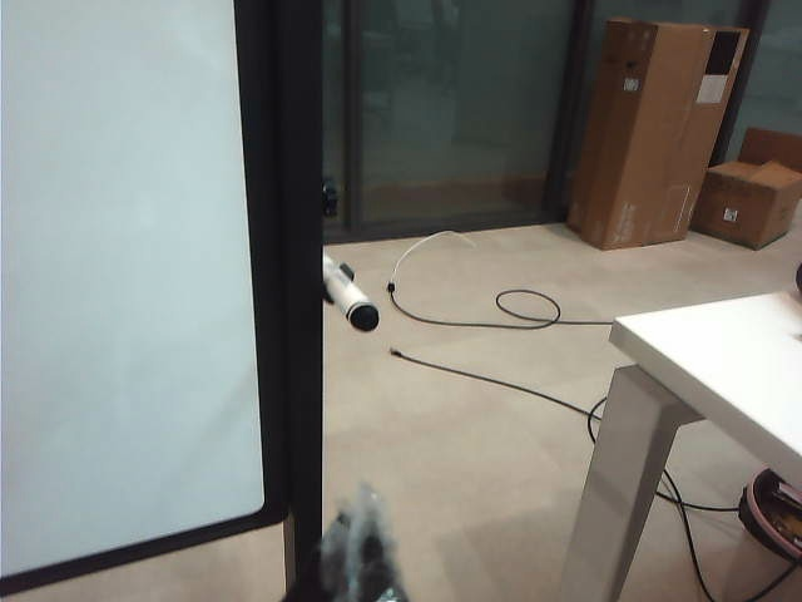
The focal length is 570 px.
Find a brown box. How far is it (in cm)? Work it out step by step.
Location: (667, 74)
Edge pixels: (632, 245), (677, 24)
Size in the image = √((677 - 632)² + (245 - 24)²) = 226 px
Real size ≈ 90.5 cm
Depth = focal length · real size / size in the image = 570 · 90.5 / 226 = 228.3 cm
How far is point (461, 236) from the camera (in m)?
2.747
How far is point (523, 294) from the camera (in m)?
2.226
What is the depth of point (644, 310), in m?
2.166
